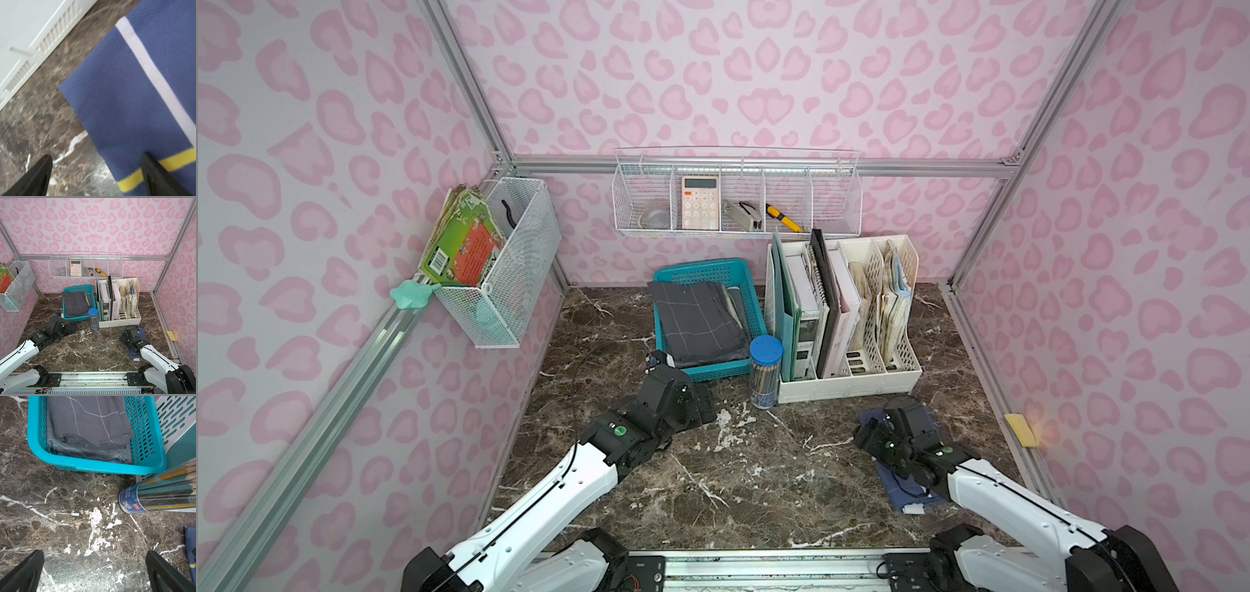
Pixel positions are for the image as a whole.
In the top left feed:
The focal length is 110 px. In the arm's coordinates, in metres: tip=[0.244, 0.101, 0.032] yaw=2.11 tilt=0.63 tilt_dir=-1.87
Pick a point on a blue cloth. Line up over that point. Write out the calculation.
Blue cloth: at (160, 68)
Going straight down, the gripper lands at: (103, 151)
Gap right in the image: about 0.049 m
Gap up in the image: about 0.074 m
Image right, in the arm's axes = (cos(yaw), sin(yaw)) = (cos(2.11), sin(2.11)) = (-0.513, 0.858)
Image up, in the arm's axes = (-sin(yaw), cos(yaw)) = (-0.858, -0.513)
Move = gap right * image right + gap up * image up = 0.049 * (-0.513, 0.858) + 0.074 * (-0.858, -0.513) = (-0.089, 0.004) m
Goal = tip + move = (0.244, 0.101) + (-0.089, 0.004) = (0.155, 0.105) m
Distance to move = sqrt((-0.089)^2 + 0.004^2) = 0.089 m
Lined up already (within 0.02 m)? 0.089 >= 0.02, so no
